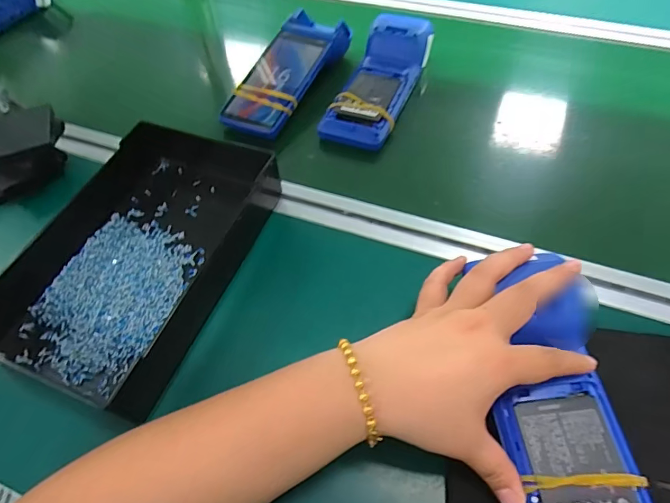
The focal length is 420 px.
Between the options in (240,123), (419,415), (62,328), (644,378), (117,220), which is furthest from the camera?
(240,123)

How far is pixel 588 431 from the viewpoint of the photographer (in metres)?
0.277

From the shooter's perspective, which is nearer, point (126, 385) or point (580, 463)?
point (580, 463)

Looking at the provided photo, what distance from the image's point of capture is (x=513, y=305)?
0.284 meters

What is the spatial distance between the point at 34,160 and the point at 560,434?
0.552 meters

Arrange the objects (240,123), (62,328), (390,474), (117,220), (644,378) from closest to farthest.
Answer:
1. (390,474)
2. (644,378)
3. (62,328)
4. (117,220)
5. (240,123)

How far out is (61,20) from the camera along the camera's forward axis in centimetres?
77.4

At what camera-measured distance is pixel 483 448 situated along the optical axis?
0.852 ft

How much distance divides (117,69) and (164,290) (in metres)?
0.731

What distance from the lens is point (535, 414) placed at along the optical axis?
28.6 cm

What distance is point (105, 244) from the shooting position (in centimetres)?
42.1

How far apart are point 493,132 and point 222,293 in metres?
0.621

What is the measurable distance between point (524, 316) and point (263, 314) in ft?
0.693

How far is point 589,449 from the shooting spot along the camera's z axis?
10.70 inches

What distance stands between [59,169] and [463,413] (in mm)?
493

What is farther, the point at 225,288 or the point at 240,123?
the point at 240,123

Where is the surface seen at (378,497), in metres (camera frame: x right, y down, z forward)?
(0.030, 0.167, 0.288)

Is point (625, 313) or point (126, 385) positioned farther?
point (625, 313)

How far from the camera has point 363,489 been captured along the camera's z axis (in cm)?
28.8

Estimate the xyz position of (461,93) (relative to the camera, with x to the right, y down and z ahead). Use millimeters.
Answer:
(215, -266, 712)

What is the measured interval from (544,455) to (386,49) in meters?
0.492

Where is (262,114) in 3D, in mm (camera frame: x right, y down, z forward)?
(-88, -165, 514)

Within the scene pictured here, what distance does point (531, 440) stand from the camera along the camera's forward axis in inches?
10.90
